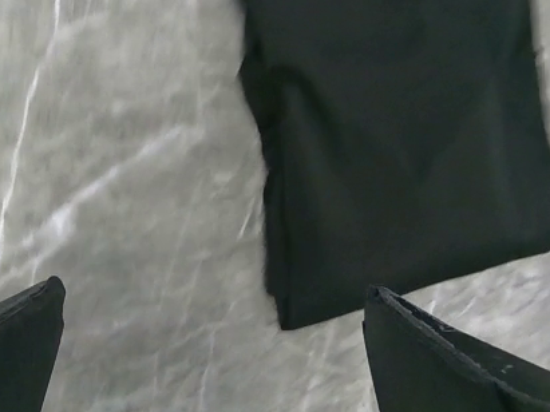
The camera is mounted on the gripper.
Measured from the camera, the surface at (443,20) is 346 millimetres away.
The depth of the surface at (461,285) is 388 millimetres.
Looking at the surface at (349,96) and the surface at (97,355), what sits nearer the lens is the surface at (97,355).
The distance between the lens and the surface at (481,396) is 80 millimetres.
